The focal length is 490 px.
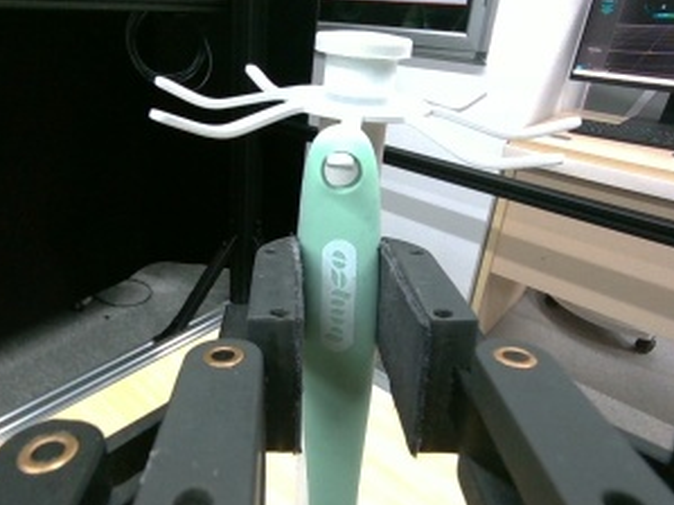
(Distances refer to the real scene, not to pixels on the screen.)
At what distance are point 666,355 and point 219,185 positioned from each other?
1729mm

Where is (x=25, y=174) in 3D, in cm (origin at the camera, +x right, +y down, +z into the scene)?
(-93.1, -23.3, 138.6)

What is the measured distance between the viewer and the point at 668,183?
45.94 inches

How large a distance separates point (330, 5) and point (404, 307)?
1729 millimetres

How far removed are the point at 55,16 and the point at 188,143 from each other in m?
0.621

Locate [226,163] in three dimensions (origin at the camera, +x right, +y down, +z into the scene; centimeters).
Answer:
(-41.3, -33.2, 179.4)

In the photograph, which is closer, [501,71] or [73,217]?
[501,71]

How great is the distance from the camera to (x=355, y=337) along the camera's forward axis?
11.6 centimetres

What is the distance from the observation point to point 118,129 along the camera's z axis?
1.588 m

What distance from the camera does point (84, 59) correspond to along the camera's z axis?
1.404m

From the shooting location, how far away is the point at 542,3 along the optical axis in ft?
4.173

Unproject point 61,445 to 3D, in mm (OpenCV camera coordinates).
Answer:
(-33, 23, 55)

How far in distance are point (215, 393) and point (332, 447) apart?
8.4 centimetres

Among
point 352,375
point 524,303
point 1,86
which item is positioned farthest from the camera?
point 524,303

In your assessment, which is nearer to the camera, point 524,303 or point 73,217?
point 73,217

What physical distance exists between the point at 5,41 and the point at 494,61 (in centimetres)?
129.4

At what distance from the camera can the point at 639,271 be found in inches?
51.70

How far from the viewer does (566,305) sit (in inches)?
76.00

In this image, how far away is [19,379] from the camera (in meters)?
1.453

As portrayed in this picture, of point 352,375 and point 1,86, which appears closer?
point 352,375

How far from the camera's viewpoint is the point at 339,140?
0.096 metres

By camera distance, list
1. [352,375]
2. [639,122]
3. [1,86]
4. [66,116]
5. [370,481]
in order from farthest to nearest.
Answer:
1. [639,122]
2. [66,116]
3. [1,86]
4. [370,481]
5. [352,375]

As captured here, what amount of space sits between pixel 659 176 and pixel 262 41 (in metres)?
1.063
